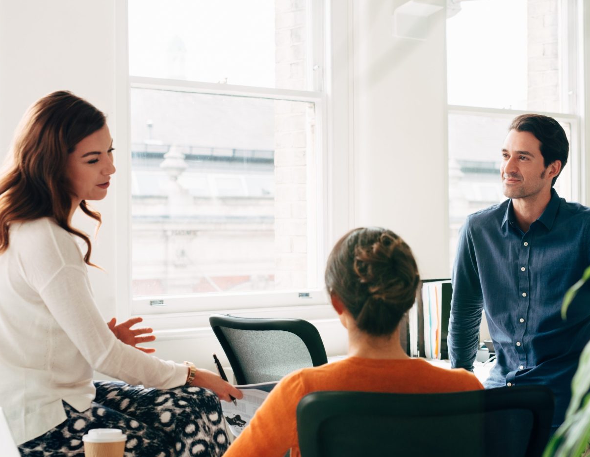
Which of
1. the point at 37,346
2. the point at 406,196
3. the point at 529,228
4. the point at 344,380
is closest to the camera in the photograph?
the point at 344,380

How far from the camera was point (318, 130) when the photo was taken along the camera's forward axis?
3.50 metres

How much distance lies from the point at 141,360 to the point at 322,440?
768mm

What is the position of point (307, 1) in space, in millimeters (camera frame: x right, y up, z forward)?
(56, 1027, 3472)

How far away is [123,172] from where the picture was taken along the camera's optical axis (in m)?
2.96

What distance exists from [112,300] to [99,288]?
0.06m

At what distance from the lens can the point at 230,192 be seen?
3315 millimetres

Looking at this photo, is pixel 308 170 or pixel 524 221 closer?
pixel 524 221

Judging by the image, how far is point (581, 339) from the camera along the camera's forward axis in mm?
2004

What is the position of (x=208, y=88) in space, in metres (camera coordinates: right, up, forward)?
(-0.36, 0.59, 3.23)

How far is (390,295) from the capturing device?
1.29 meters

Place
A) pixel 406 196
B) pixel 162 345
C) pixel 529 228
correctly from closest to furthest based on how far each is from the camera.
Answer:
pixel 529 228
pixel 162 345
pixel 406 196

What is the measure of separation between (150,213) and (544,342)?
170 centimetres

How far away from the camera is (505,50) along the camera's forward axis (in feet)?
13.2

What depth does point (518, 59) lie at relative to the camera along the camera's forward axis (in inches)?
161

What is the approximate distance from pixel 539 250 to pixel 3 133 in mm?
1783

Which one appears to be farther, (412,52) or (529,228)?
(412,52)

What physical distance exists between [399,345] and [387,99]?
2307 mm

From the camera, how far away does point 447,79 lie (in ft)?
12.4

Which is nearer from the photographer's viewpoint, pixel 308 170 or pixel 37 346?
pixel 37 346

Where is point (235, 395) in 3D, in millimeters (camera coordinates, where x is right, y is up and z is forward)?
(-143, -400, 1841)

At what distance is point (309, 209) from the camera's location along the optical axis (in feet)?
11.6

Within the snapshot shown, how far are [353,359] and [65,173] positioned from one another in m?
0.87
